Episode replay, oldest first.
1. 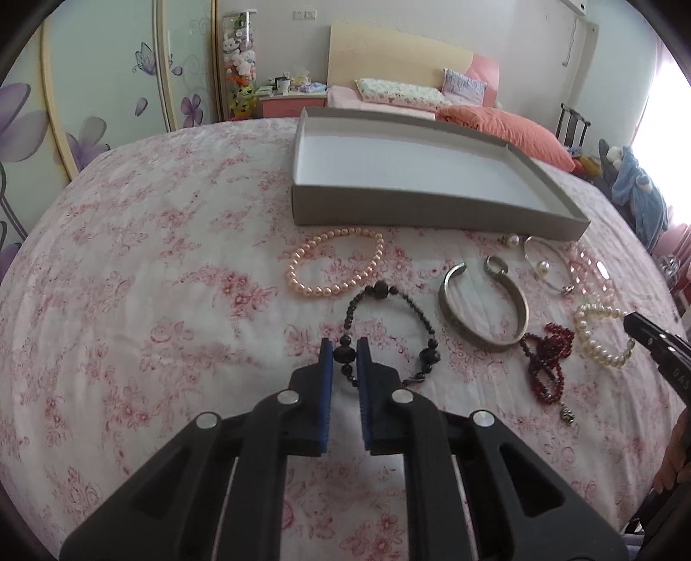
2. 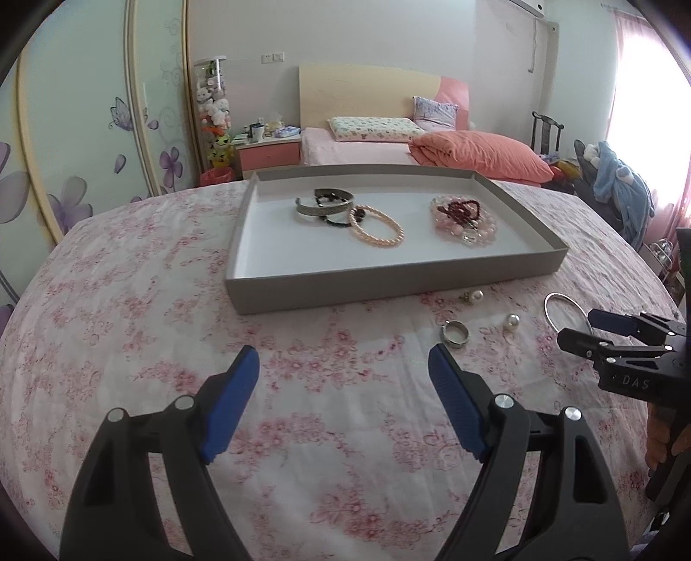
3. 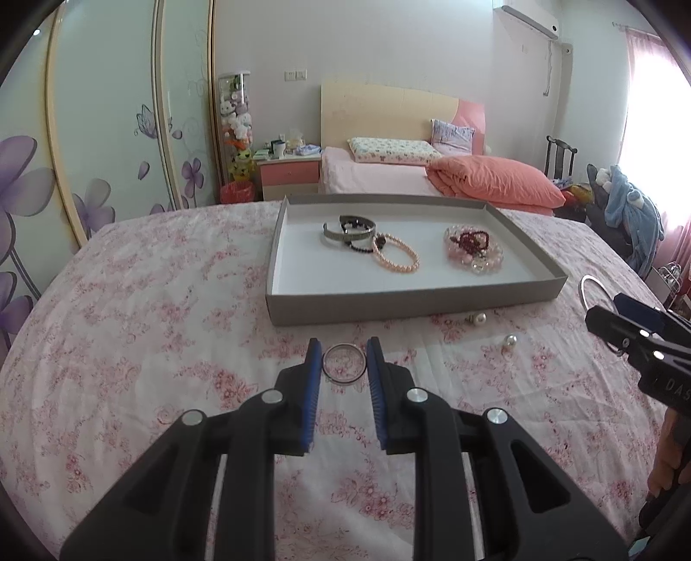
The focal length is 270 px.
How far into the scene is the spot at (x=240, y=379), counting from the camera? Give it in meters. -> 0.173
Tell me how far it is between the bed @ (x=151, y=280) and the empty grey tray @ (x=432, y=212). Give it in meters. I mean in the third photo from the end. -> 0.207
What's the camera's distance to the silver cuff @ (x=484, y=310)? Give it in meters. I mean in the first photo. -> 0.156
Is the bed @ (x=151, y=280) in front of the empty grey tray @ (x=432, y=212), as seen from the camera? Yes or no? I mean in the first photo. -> yes
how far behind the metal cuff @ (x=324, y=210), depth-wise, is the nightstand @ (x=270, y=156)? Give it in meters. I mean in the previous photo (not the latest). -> 1.404
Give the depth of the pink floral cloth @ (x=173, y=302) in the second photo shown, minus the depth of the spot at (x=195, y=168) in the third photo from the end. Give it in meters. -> -0.053
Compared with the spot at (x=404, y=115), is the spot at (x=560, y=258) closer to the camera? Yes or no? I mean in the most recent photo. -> yes
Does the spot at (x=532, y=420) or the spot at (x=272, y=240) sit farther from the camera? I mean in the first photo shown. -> spot at (x=272, y=240)
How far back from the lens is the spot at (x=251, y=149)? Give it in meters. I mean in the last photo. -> 1.835
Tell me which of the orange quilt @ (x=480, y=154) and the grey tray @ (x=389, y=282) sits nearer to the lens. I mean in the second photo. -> grey tray
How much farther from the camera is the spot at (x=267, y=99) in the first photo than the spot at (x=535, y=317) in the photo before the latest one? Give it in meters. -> 1.267
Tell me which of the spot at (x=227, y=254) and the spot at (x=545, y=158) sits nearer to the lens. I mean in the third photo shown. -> spot at (x=227, y=254)
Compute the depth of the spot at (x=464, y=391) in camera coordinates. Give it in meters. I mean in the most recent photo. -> 0.170
